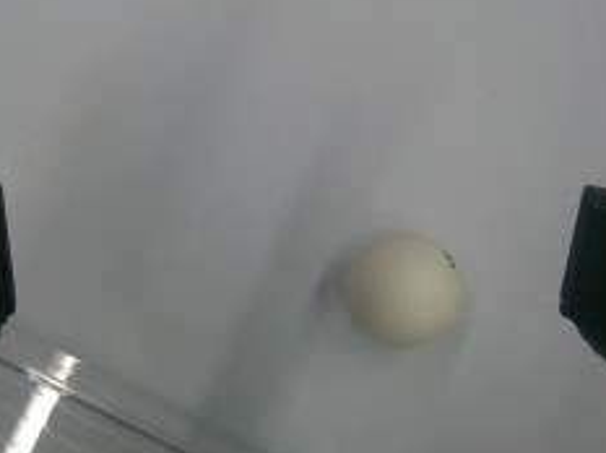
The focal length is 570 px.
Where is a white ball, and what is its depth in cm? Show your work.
Position in the image: (404, 277)
Opposite edges: (365, 251), (444, 330)
Size in the image = √((444 - 365)² + (330 - 251)²) = 112 px
Physical size ≈ 3.7 cm
Distance from the camera = focal length × physical size / size in the image = 570 × 3.7 / 112 = 18.8 cm
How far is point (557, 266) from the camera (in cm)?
21.9
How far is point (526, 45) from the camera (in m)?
0.245
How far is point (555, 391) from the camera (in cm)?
20.7
